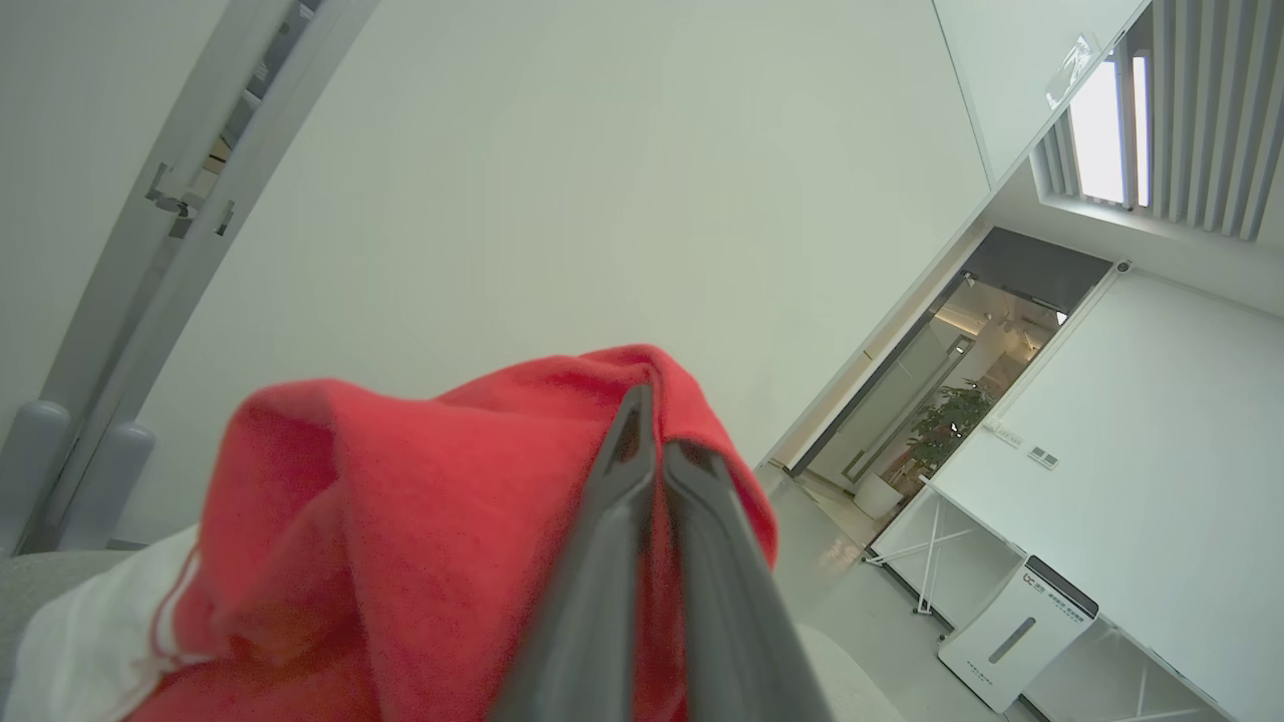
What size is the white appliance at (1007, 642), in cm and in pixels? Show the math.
Actual span ≈ 69.3 cm
Endpoints: (967, 683), (1067, 582)
Span in pixels = √((1067 - 967)² + (683 - 582)²) = 142 px
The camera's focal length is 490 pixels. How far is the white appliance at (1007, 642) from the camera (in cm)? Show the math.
Depth = focal length · actual span / span in pixels = 490 · 69.3 / 142 = 239.1 cm
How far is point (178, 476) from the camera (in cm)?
52.9
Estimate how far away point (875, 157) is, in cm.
78.1
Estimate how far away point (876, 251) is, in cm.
89.3
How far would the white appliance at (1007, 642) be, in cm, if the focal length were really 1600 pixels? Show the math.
Depth = focal length · actual span / span in pixels = 1600 · 69.3 / 142 = 780.8 cm
